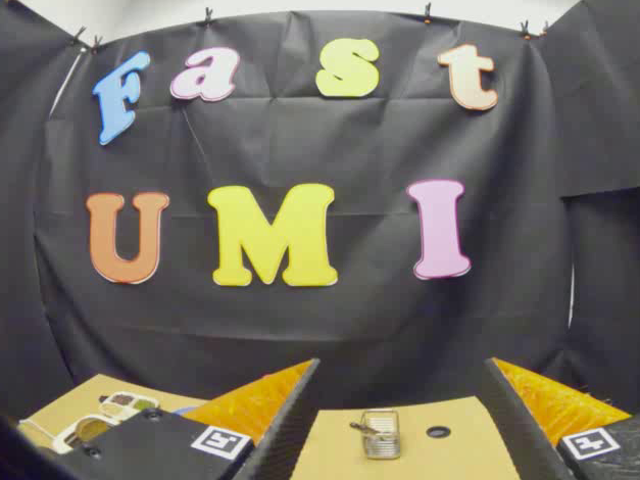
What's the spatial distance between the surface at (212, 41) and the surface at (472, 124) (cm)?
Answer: 94.9
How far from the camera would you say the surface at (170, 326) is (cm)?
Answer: 88.8
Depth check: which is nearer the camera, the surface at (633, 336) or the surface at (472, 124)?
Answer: surface at (633, 336)
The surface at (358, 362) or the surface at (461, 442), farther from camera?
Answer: surface at (358, 362)
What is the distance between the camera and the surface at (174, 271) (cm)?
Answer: 90.0
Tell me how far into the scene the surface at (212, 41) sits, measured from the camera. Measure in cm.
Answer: 90.3
